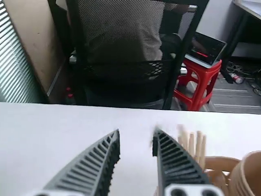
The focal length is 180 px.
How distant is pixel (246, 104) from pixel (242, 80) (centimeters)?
30.3 centimeters
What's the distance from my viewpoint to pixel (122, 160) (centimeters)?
38.9 centimeters
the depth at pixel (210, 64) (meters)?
1.222 meters
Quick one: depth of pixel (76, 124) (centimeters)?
44.6 centimeters
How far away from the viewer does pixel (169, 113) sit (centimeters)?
48.9 centimeters
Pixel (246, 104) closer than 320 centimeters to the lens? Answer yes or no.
yes
